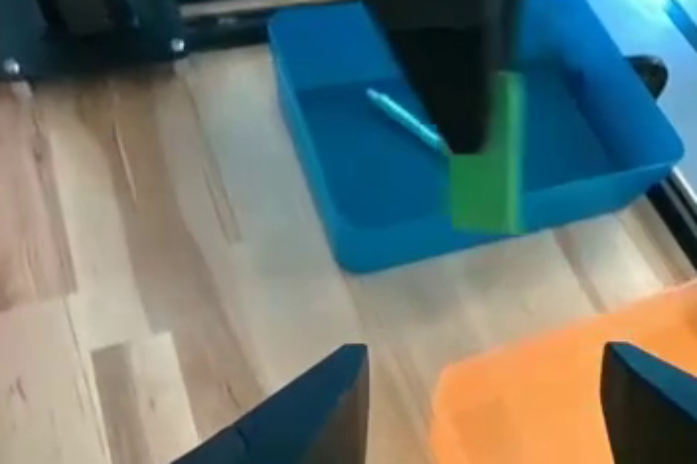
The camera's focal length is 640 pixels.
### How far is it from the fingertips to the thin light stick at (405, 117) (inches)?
About 15.8 inches

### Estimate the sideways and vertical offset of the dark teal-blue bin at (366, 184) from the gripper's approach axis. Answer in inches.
2.4 inches left / 2.2 inches down

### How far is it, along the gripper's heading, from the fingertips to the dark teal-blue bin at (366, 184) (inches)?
About 14.0 inches

